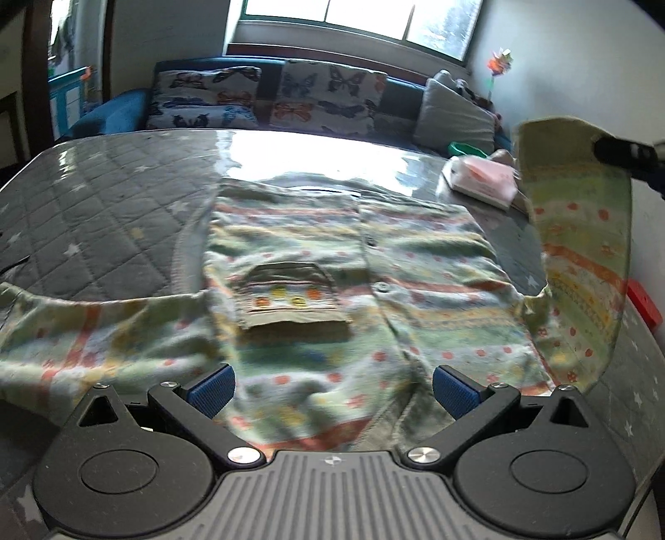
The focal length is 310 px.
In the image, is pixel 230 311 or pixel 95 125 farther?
pixel 95 125

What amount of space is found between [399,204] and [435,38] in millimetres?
2814

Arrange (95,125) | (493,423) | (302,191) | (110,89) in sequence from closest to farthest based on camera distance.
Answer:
(493,423), (302,191), (95,125), (110,89)

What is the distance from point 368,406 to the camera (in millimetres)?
174

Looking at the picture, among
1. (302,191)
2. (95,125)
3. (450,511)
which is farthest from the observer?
(95,125)

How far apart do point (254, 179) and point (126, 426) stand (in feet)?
1.20

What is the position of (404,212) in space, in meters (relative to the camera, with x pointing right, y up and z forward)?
(0.090, 0.103, 0.382)

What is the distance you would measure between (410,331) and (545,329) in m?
0.16

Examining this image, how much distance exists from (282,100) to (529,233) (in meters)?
1.54

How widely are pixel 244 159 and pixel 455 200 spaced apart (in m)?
0.34

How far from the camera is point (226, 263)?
25.5 centimetres

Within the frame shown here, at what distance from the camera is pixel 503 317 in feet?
0.91

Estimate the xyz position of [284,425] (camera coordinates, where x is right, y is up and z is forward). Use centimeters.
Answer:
(-2.8, -7.6, 16.5)

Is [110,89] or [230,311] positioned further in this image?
[110,89]

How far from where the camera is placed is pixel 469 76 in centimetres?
212.9

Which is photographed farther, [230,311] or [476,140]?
[476,140]

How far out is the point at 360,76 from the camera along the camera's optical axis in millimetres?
1466

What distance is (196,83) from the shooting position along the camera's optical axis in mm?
1269

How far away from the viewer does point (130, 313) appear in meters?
0.19

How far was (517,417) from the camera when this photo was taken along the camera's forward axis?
0.08 m

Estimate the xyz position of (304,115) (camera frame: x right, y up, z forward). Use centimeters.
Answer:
(-16.4, 98.6, 151.3)

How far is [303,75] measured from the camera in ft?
4.64

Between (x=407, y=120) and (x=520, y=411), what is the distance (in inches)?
80.46
